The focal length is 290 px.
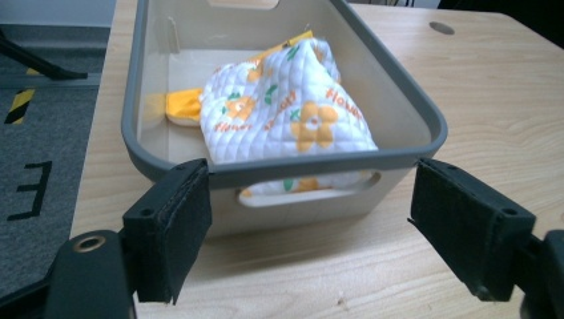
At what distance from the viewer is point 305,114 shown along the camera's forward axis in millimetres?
174

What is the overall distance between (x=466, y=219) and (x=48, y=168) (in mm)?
1103

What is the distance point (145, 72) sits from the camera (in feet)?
0.64

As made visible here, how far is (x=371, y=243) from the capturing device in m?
0.22

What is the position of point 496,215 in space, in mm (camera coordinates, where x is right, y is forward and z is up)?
(50, 66, -13)

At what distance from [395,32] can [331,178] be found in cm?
41.9

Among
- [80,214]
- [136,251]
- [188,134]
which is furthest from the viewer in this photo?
[188,134]

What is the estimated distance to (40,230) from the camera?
2.478ft

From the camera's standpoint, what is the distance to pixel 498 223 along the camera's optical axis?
0.07 meters

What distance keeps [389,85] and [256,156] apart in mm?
130

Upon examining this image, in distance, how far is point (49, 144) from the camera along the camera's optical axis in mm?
929

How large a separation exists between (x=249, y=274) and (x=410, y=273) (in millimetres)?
116

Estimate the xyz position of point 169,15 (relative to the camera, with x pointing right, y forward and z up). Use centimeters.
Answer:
(-11.9, 30.5, 15.3)

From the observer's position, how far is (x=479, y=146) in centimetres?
31.9

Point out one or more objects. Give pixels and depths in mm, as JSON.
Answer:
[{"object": "quilted cloth", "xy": [286, 110], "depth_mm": 180}]

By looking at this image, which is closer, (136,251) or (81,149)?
(136,251)

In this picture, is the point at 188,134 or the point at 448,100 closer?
the point at 188,134

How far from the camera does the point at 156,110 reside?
0.703 feet
